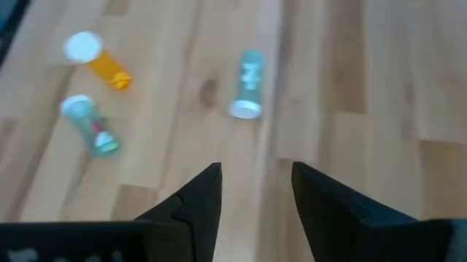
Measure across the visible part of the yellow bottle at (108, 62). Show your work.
Physical size ≈ 6.5 cm
Edge pixels: (69, 38), (131, 77)
Size in pixels = √((131 − 69)² + (77 − 38)²) = 73 px
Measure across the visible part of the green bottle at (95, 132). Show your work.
Physical size ≈ 6.7 cm
Edge pixels: (69, 97), (111, 153)
Size in pixels = √((111 − 69)² + (153 − 97)²) = 70 px
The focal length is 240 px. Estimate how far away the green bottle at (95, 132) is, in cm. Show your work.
Depth = focal length × physical size ÷ size in pixels = 240 × 6.7 ÷ 70 = 23.0 cm
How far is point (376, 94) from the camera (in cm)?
22.4
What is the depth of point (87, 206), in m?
0.216
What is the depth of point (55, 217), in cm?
21.6
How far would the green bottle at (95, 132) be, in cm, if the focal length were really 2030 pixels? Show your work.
Depth = focal length × physical size ÷ size in pixels = 2030 × 6.7 ÷ 70 = 194.3 cm
